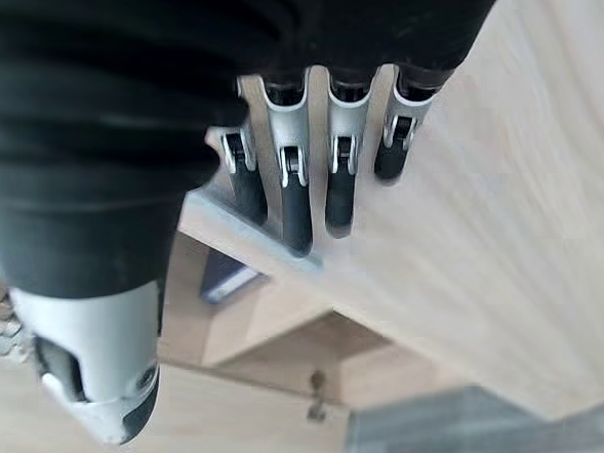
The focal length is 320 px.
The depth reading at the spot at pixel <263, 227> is 14.2cm.
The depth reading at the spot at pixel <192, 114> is 4.9cm.
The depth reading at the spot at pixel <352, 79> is 9.2cm.
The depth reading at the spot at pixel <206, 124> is 5.2cm.
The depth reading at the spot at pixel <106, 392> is 5.8cm.
